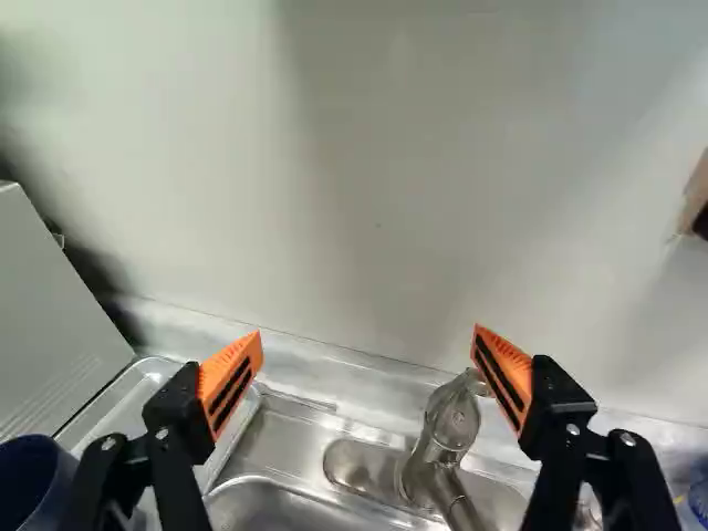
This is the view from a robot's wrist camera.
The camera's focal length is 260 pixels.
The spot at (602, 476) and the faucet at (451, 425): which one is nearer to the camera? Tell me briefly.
The spot at (602, 476) is closer.
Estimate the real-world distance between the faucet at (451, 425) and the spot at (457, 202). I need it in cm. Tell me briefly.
Just about 19 cm.
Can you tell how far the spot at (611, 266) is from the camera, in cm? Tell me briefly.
Maybe 23 cm.
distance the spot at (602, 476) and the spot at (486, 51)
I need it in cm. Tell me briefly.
Close to 24 cm.
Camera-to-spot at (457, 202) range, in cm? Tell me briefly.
Roughly 23 cm from the viewpoint.
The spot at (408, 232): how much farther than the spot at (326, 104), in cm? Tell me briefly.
5 cm.
